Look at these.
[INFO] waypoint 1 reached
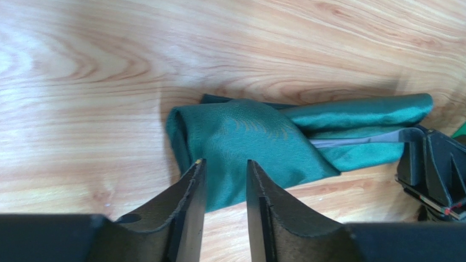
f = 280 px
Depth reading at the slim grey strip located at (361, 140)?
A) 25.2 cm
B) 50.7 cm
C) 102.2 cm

A)

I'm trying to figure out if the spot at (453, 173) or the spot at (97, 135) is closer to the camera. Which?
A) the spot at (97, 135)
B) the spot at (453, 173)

A)

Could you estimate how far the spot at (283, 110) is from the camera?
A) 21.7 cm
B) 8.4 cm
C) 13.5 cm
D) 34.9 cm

A)

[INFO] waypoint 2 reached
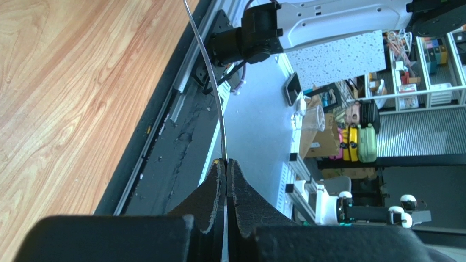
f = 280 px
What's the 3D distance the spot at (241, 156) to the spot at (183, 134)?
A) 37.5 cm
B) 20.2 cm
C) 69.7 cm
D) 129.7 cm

B)

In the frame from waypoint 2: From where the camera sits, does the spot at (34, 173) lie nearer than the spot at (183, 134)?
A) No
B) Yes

B)

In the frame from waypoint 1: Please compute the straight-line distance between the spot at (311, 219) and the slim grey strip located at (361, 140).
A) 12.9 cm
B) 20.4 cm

B)

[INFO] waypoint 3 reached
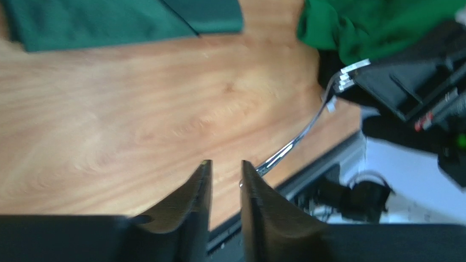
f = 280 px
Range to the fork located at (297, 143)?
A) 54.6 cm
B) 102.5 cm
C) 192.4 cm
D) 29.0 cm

A)

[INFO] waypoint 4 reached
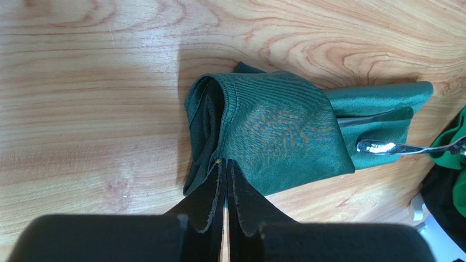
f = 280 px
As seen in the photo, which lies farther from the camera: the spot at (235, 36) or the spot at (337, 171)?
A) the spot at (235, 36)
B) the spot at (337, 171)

B)

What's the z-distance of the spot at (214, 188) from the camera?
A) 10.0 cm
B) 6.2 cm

A)

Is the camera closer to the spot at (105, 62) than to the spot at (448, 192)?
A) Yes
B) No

A)

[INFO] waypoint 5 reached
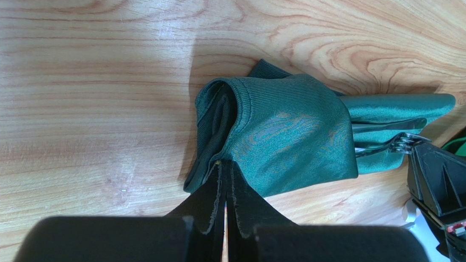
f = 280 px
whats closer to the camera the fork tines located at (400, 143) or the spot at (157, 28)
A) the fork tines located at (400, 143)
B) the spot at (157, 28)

B)

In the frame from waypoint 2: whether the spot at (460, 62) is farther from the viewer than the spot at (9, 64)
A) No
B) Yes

B)

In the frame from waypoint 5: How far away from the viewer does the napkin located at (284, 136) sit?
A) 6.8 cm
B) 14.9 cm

B)

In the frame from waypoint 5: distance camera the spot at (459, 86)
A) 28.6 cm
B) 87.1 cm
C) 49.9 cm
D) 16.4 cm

A)

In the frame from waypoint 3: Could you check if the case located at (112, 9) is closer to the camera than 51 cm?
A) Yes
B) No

A)

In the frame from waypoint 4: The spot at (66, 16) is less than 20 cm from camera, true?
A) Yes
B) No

A)

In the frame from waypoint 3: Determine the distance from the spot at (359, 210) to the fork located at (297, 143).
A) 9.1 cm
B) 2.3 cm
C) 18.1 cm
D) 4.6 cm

C)

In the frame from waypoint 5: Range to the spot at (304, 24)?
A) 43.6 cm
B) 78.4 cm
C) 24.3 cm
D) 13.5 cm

D)

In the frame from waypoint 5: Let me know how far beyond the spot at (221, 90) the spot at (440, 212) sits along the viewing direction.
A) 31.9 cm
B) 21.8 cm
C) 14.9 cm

C)

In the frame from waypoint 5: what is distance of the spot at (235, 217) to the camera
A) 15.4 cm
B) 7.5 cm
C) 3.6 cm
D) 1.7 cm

B)

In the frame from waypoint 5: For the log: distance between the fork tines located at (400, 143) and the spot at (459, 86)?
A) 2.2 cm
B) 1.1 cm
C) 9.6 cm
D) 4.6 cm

C)

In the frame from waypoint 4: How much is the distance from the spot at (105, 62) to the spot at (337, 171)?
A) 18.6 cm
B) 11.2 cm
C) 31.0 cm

A)

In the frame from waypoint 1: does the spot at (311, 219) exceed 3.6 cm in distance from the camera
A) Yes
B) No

A)

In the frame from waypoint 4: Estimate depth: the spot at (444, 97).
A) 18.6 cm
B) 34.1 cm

B)

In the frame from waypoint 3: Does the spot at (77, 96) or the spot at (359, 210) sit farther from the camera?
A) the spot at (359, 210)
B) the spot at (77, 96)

A)

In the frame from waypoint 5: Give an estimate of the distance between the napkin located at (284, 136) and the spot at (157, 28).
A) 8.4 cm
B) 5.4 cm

A)

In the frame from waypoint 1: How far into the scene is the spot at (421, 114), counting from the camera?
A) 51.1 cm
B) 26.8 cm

B)

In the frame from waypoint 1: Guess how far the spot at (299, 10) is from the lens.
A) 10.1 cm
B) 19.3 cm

B)

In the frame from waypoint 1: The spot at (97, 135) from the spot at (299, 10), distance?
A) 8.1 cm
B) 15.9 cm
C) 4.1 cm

B)

